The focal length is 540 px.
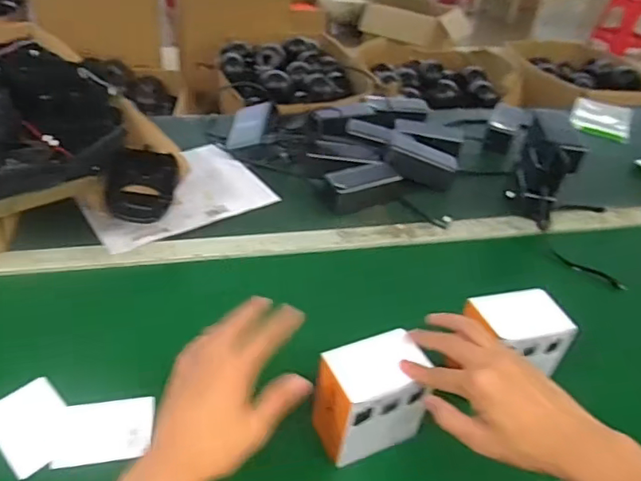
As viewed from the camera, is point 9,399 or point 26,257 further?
point 26,257

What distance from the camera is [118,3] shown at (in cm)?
227.1

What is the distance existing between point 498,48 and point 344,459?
2.513 metres

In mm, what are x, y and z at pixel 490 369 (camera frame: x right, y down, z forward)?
(142, 108, 471)

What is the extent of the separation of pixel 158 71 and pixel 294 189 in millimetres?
1617

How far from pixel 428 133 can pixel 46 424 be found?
812 millimetres

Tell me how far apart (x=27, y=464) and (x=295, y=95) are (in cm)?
149.1

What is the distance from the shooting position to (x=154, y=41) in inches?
93.34

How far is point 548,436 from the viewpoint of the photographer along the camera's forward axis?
0.448m

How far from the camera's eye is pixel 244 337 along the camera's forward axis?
495 millimetres

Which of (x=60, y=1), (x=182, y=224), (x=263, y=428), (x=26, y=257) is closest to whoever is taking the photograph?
(x=263, y=428)

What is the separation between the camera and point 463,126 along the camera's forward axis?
3.871 ft

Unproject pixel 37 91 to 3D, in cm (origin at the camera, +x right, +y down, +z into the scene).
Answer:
(-45.4, -24.0, 83.0)

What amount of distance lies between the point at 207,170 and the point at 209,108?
1039 millimetres

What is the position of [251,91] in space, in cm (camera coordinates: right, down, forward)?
(-24.1, -51.6, 185.0)

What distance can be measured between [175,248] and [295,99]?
1148mm

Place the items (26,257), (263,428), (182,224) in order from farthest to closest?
(182,224) > (26,257) > (263,428)

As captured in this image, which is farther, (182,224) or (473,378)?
(182,224)

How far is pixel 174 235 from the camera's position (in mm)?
809

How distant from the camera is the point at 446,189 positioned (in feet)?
3.339

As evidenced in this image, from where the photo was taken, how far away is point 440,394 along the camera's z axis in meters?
0.510

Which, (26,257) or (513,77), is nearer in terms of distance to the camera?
(26,257)

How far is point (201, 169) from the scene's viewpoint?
0.923m
